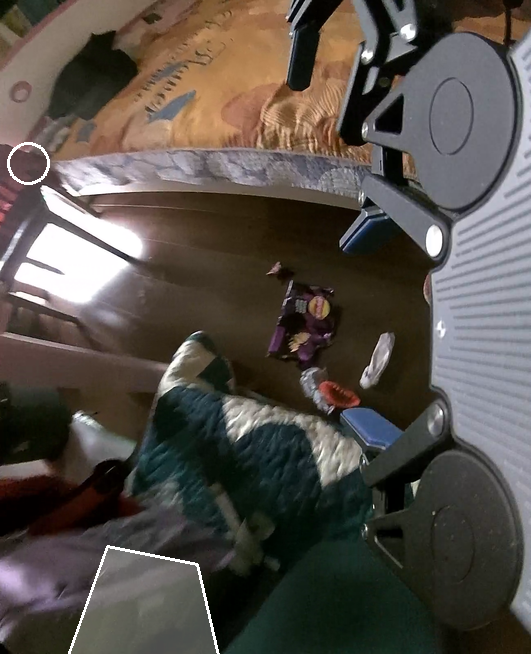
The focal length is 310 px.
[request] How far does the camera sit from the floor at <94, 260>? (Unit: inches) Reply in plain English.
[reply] I'd estimate 45.1 inches.
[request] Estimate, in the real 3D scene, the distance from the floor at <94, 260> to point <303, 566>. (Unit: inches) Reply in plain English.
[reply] Best guess: 52.1 inches.
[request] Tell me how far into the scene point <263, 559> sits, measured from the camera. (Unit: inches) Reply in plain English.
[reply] Roughly 13.1 inches.
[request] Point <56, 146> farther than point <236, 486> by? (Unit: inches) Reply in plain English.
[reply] Depth difference is 14.5 inches.
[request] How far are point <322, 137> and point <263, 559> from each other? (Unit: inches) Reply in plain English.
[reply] That's roughly 26.3 inches.
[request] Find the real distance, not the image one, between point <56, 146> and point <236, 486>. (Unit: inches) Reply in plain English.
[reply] Somewhere around 48.8 inches.
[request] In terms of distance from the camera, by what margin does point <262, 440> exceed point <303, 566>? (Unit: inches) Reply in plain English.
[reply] It's 4.9 inches farther away.
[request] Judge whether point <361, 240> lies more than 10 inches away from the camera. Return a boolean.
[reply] false
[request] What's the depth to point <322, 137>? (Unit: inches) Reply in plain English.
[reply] Estimated at 17.9 inches.
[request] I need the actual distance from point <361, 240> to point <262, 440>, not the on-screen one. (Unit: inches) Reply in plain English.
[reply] ~13.5 inches
